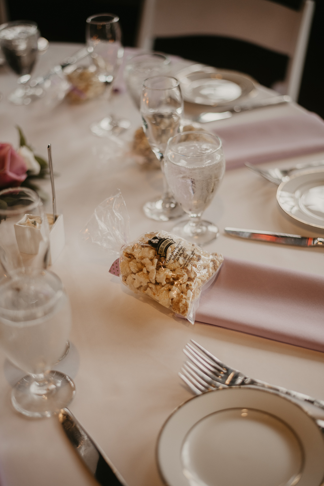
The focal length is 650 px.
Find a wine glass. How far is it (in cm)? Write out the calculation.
Position in the image: (160, 133)
Edges: (160, 75), (163, 220)
Span in the image = sqrt((163 - 160)^2 + (220 - 75)^2) = 145 px
Actual span: about 20.5 cm
Distance = focal length * actual span / span in the image = 650 * 20.5 / 145 = 91.9 cm
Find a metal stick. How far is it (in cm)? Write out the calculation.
Position in the image: (52, 182)
Edges: (49, 143), (55, 221)
Span in the image = sqrt((55 - 49)^2 + (221 - 143)^2) = 78 px
Actual span: about 9.7 cm
Distance = focal length * actual span / span in the image = 650 * 9.7 / 78 = 80.8 cm
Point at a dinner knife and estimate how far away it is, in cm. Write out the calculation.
Position in the image: (242, 108)
Edges: (195, 120), (290, 97)
Span in the image = sqrt((290 - 195)^2 + (120 - 97)^2) = 98 px
Actual span: about 17.6 cm
Distance = focal length * actual span / span in the image = 650 * 17.6 / 98 = 116.7 cm
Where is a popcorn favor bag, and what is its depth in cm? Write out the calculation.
Position in the image: (157, 262)
Edges: (92, 218), (200, 292)
Span in the image = sqrt((200 - 92)^2 + (292 - 218)^2) = 131 px
Actual span: about 15.8 cm
Distance = focal length * actual span / span in the image = 650 * 15.8 / 131 = 78.4 cm
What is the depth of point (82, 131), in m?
1.141
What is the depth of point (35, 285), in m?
0.670
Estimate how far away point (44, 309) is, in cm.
65.0
